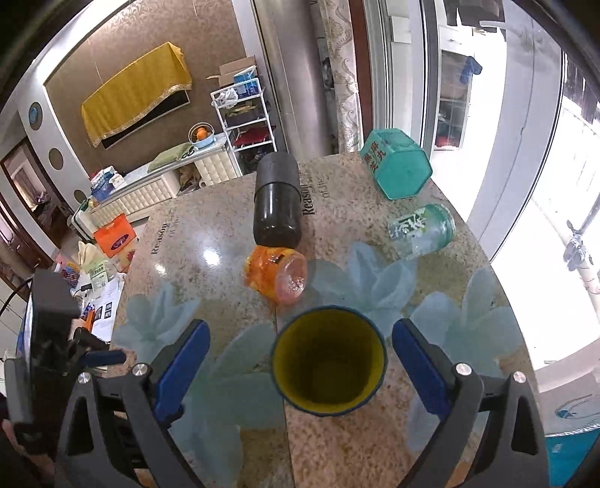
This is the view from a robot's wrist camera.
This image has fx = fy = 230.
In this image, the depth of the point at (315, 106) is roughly 131 cm.
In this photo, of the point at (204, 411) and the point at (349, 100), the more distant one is the point at (349, 100).
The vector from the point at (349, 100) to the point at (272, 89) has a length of 53 cm.
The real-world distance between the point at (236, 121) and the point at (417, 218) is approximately 149 cm.
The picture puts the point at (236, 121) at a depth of 132 cm.
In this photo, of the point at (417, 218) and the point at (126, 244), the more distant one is the point at (126, 244).
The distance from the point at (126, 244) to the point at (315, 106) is 138 cm.
